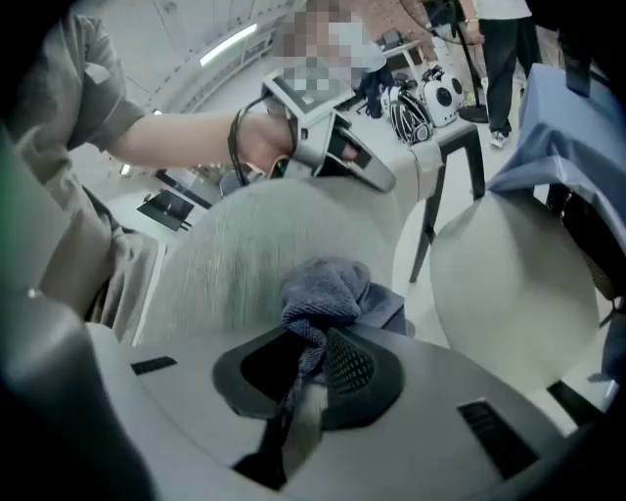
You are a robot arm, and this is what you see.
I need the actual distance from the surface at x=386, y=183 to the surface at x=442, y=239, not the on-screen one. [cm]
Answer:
24.5 centimetres
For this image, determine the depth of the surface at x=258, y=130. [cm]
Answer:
12.9 centimetres
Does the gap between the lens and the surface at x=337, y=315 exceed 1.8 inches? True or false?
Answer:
True
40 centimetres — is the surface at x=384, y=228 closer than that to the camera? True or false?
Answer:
True
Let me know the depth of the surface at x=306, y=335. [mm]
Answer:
74 millimetres
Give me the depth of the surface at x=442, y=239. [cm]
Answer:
28.2 centimetres
